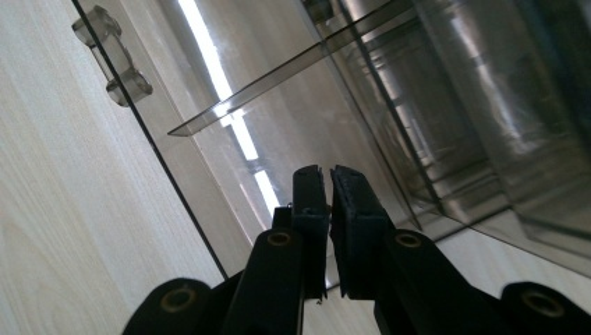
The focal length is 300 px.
which of the surface at (382, 282) and the surface at (425, 200) does the camera see from farther away
Use a full sentence.
Of the surface at (382, 282) and the surface at (425, 200), the one farther from the camera is the surface at (425, 200).

Can you tell how far the surface at (353, 129) is from the camera? Use a full sentence.
The range from the camera to the surface at (353, 129) is 6.0 inches.

What's the z-distance of the surface at (456, 115) from the camera? Use a full sentence.
The distance from the camera to the surface at (456, 115) is 6.0 inches.

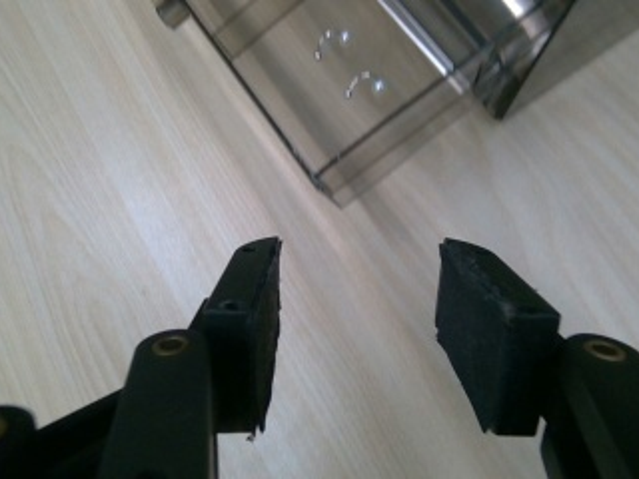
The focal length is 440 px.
which of the surface at (636, 372) and the surface at (226, 210) does the camera see from farther away
Use a full sentence.
Of the surface at (636, 372) and the surface at (226, 210), the one farther from the camera is the surface at (226, 210).

Can you tell how far the surface at (24, 338) is from the camera? Use a full sentence.
The range from the camera to the surface at (24, 338) is 7.9 inches.

What's the z-distance of the surface at (166, 46) from the camera? Use a full sentence.
The distance from the camera to the surface at (166, 46) is 8.5 inches.

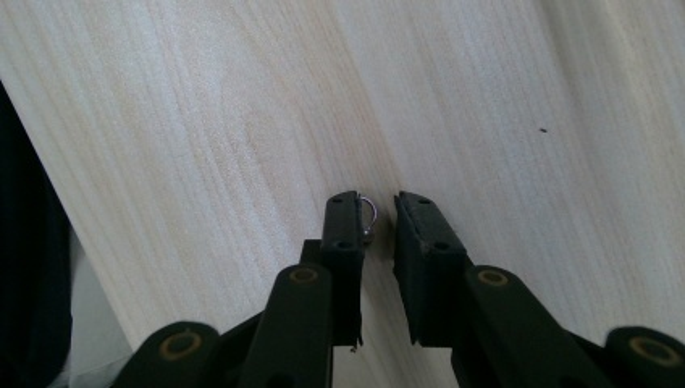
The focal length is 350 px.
Can you tell how far the surface at (201, 96) is from the camera? Use a full sentence.
The range from the camera to the surface at (201, 96) is 4.2 inches.

What's the z-distance of the surface at (247, 130) from the camera? Use a full sentence.
The distance from the camera to the surface at (247, 130) is 4.3 inches.

